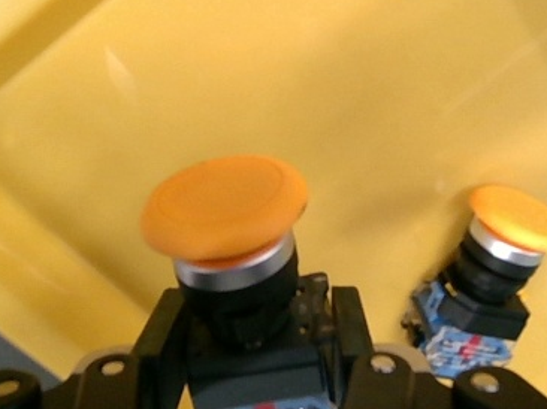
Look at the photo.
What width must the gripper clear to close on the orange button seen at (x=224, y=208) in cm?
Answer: roughly 4.0 centimetres
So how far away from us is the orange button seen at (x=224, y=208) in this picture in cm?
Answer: roughly 13.3 centimetres
